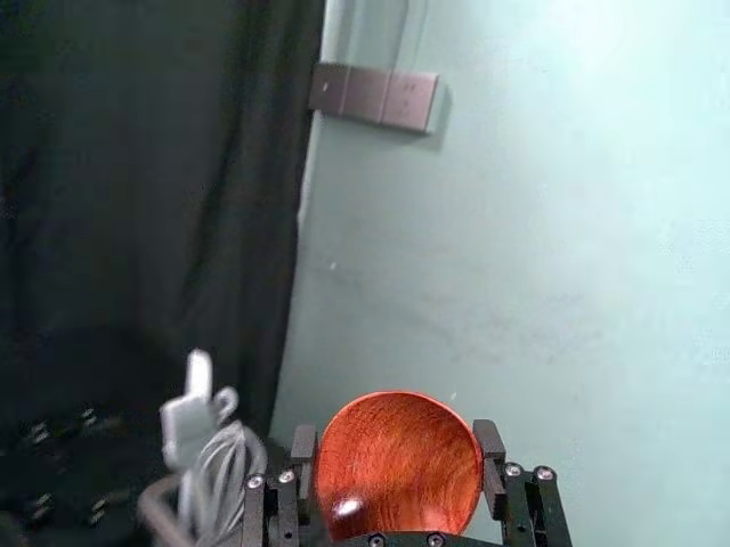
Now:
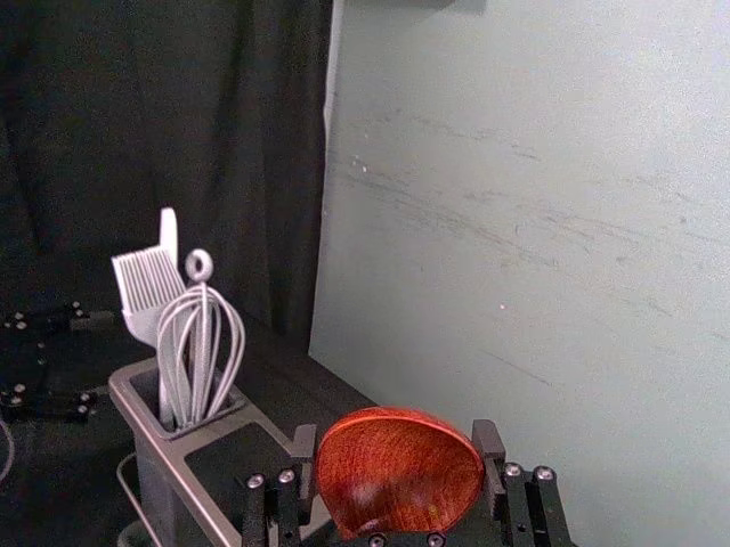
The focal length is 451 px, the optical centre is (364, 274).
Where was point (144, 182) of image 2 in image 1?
[128, 272]
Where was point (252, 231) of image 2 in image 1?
[225, 315]
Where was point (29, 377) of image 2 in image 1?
[50, 487]
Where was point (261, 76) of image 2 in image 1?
[245, 182]
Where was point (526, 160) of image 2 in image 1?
[474, 271]
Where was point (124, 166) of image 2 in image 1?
[112, 258]
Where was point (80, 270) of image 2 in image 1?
[59, 356]
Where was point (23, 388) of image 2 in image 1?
[47, 498]
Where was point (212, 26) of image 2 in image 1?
[205, 141]
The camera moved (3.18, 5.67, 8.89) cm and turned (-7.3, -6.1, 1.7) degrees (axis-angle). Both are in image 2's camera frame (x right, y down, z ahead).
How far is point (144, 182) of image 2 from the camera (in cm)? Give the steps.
Match in image 1: (128, 272)
Lens distortion: small
Without the rotation = (128, 272) rotated by (7.3, 6.1, -1.7) degrees = (184, 222)
Shift in x = 184 − 144 = 40 px
Pixels from centre = 184 − 364 = -180 px
Depth = (focal length × move right − pixels from centre × move ahead) / shift = (451 × 3.18 − (-180) × 8.89) / 40 = (1434.18 − (-1600.2)) / 40 = 3034.38 / 40 = 75.9 cm
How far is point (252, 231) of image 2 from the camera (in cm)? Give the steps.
Match in image 1: (225, 315)
Lens distortion: small
Without the rotation = (225, 315) rotated by (7.3, 6.1, -1.7) degrees = (277, 260)
Shift in y = 260 − 231 = 29 px
Pixels from centre = 260 − 274 = -14 px
Depth = (focal length × move down − pixels from centre × move ahead) / shift = (451 × 5.67 − (-14) × 8.89) / 29 = (2557.17 − (-124.46)) / 29 = 2681.63 / 29 = 92.5 cm
